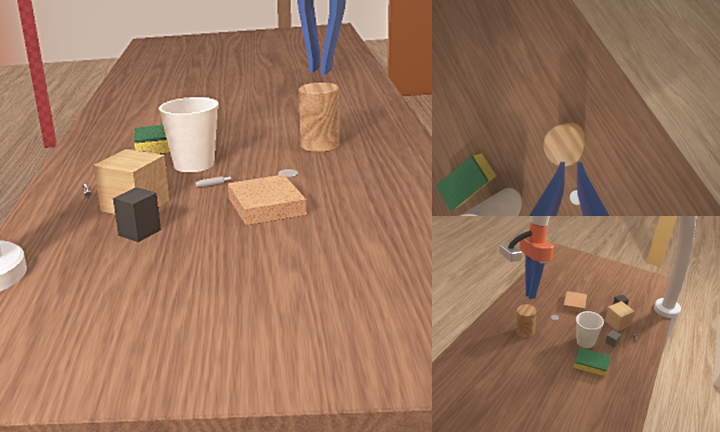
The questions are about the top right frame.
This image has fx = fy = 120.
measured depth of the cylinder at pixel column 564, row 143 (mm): 157
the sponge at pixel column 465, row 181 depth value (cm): 22
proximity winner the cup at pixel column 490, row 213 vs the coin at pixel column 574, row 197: cup
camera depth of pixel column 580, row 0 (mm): 1129
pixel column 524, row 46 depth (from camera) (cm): 27
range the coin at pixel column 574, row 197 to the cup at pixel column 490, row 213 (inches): 5
